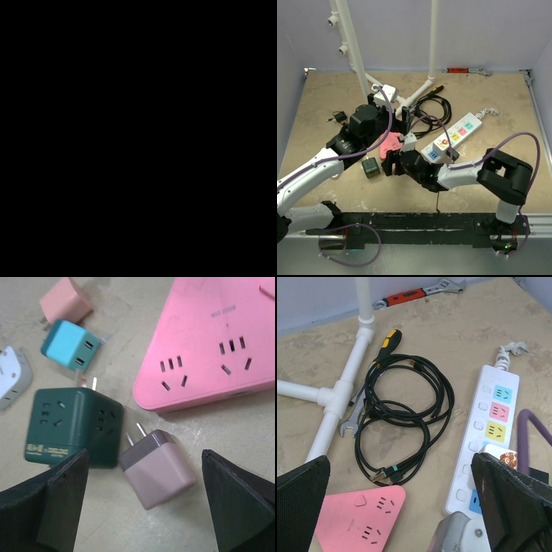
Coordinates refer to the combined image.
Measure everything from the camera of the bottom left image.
Query: Do we move right or left to line up with the teal adapter at (71, 346)?
Result: left
Query: Is the white adapter at (3, 377) to the gripper's left or to its right?
Result: left
Query: how far do I still have to push forward to be even with the teal adapter at (71, 346)
Write numbers in words.
Result: twelve centimetres
Query: What is the forward (approach-axis) distance from the jaw tips to the salmon adapter at (66, 306)? Write numbers in words.
Result: seventeen centimetres
Query: I'm aiming for the salmon adapter at (66, 306): left or right from here?
Result: left
Query: The pink triangular socket at (256, 351) is how far from the camera? Write numbers in words.
Result: fifteen centimetres
Query: Align with the pink triangular socket at (256, 351): left or right?
Result: right
